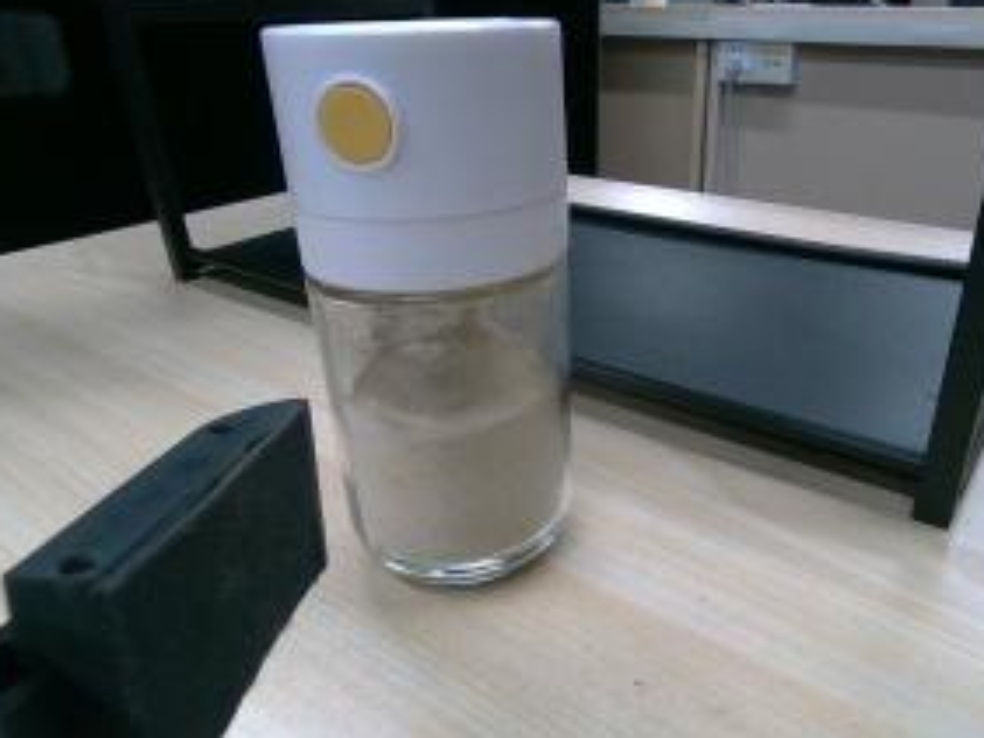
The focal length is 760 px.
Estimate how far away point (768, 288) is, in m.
0.37
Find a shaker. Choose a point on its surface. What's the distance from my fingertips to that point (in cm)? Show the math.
Where the fingertips would meet: pixel (651, 422), depth ≈ 11.2 cm
Shaker: pixel (418, 110), depth ≈ 14.0 cm
Forward = object depth − fingertip depth = 14.0 − 11.2 = 2.8 cm
Right of the fingertips ≈ -4.1 cm
Down from the fingertips ≈ -5.6 cm
Total distance = √(forward² + right² + down²) = √(2.8² + (-4.1)² + (-5.6)²) = 7.5 cm
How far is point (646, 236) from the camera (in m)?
0.45
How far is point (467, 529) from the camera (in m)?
0.19
